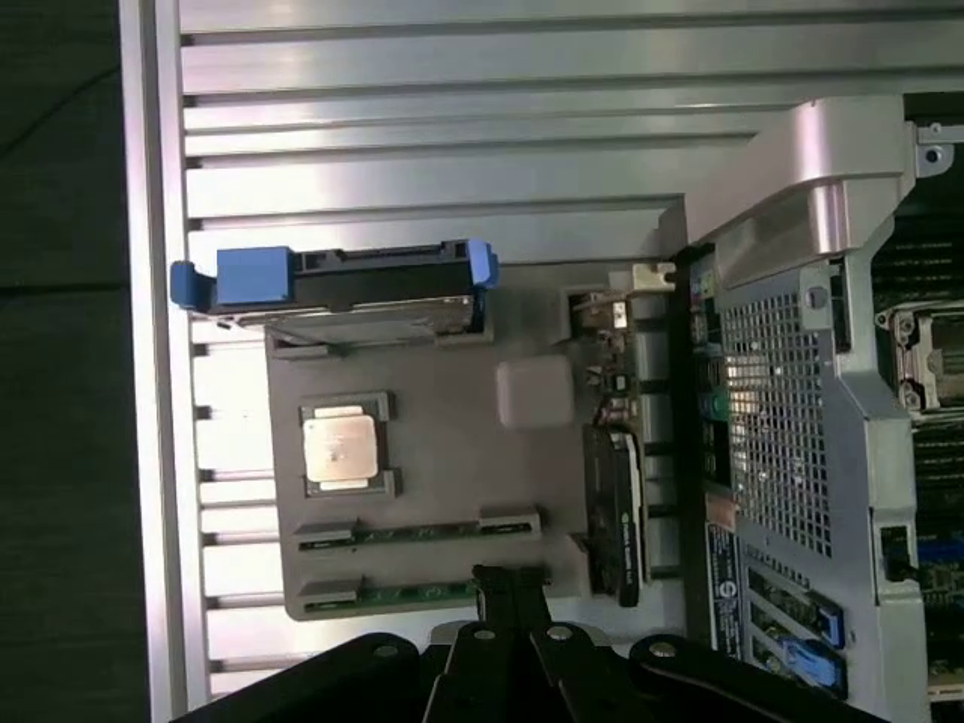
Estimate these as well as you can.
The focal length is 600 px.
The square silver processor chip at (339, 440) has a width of 44 mm.
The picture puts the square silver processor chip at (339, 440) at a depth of 352 mm.
